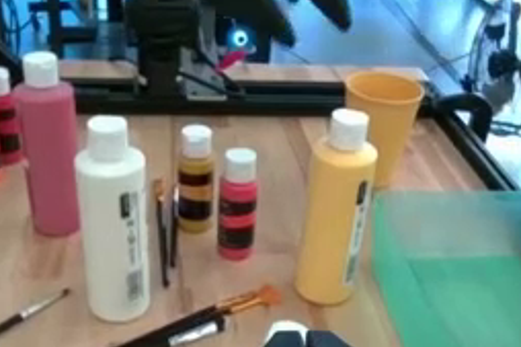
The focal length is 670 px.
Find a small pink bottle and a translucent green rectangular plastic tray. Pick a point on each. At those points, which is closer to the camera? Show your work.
Small pink bottle: at (44, 95), depth ≈ 54.0 cm
Translucent green rectangular plastic tray: at (487, 257), depth ≈ 62.8 cm
Compare the depths: 54.0 < 62.8
Answer: small pink bottle
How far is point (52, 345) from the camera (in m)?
0.501
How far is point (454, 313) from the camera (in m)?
0.565
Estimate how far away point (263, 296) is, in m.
0.561
